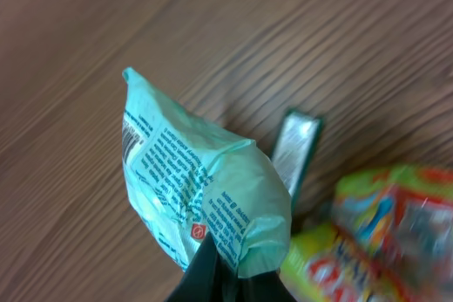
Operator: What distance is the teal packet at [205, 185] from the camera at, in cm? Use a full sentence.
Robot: The teal packet at [205, 185] appears at a camera distance of 8.9 cm.
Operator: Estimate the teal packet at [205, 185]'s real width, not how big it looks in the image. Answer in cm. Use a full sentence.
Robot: The breadth of the teal packet at [205, 185] is about 4.8 cm.
